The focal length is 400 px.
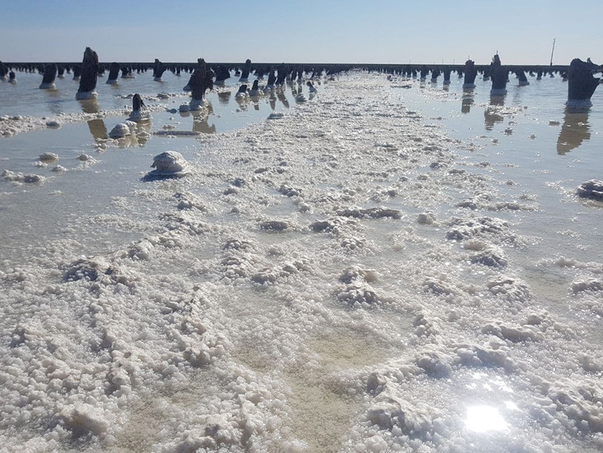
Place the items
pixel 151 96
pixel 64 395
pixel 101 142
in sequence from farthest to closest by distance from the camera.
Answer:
1. pixel 151 96
2. pixel 101 142
3. pixel 64 395

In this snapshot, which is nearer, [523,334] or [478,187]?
[523,334]

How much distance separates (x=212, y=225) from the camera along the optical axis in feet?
17.4

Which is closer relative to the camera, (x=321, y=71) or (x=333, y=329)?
(x=333, y=329)

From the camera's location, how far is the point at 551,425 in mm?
2280

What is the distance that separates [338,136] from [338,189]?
5.55 m

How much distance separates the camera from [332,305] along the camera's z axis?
355cm

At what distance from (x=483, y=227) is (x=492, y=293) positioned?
1.66m

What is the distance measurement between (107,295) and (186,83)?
41.2m

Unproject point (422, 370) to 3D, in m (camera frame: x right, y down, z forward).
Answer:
(0.84, 1.00, 2.75)

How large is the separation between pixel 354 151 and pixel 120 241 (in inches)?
254

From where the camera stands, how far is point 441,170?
26.3 ft

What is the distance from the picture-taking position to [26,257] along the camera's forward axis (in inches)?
171

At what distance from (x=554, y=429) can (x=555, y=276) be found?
208 cm

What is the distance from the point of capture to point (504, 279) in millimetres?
3790

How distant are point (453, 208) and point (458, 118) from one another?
12069mm

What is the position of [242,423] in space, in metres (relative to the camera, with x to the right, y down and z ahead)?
(-0.34, 1.14, 2.32)

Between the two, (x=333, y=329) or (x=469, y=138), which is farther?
(x=469, y=138)

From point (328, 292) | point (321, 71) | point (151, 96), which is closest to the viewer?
point (328, 292)

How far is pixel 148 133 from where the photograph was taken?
13.2m

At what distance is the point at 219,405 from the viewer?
2.46 metres

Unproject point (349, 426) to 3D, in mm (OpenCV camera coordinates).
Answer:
(285, 1178, 2339)

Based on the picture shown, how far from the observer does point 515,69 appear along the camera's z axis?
77420 mm
